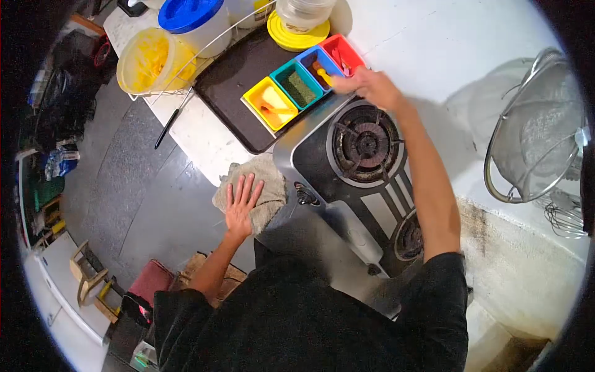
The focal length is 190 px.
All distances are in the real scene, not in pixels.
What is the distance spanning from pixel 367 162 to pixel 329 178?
0.109 m

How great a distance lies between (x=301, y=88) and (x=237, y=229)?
0.434 m

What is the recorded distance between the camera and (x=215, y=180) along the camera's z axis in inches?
21.02

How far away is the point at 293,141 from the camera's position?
1.535 feet

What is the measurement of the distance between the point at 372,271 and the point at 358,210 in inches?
11.48

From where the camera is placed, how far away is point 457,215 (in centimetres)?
23.3

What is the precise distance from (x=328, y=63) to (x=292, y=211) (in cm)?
44.2

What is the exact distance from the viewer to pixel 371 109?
1.395ft

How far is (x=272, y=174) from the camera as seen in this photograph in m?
0.505

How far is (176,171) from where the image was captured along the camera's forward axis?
3.733 feet

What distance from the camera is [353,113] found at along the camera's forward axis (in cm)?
42.7

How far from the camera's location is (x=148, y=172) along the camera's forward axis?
1107 mm

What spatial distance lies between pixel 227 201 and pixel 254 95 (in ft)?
0.970

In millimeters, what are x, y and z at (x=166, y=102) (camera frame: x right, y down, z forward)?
(-432, -269, 423)

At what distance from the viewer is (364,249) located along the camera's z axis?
1.857ft

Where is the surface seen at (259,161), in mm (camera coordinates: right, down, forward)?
(-124, -75, 492)

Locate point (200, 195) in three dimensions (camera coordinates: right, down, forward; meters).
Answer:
(-0.759, 0.041, 1.218)
